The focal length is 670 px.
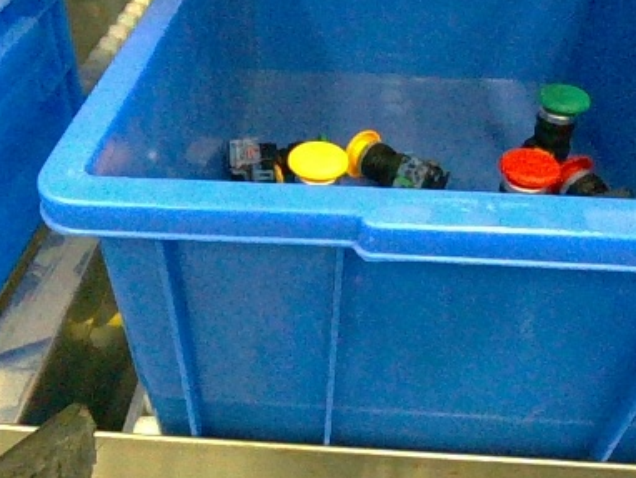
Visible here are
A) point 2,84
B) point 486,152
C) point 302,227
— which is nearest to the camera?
point 302,227

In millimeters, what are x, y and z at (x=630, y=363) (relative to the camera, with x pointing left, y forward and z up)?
(-126, 268, -51)

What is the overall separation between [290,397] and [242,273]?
8.0cm

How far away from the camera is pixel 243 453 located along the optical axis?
0.991 ft

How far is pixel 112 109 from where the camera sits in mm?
274

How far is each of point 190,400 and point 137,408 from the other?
0.226 feet

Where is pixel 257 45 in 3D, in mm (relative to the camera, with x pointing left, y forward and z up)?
(61, 681, 193)

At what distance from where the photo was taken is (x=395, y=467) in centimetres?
30.2

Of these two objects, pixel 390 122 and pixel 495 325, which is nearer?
pixel 495 325

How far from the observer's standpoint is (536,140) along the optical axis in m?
0.546

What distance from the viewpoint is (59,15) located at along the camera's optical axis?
0.489m

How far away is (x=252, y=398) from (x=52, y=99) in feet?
0.985

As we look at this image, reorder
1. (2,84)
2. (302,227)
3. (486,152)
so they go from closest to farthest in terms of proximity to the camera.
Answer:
(302,227) < (2,84) < (486,152)

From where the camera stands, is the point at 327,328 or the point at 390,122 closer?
the point at 327,328

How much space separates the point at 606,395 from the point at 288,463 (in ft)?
0.474

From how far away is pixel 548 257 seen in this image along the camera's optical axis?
0.219 metres

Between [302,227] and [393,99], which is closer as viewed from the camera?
[302,227]

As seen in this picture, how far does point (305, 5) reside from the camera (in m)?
0.662

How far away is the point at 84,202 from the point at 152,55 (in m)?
0.115

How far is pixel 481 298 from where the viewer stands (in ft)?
0.816

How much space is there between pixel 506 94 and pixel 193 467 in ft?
1.660

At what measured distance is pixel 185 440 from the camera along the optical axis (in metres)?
0.298

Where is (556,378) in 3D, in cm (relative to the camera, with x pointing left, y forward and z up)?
(-10.1, 27.9, -5.9)
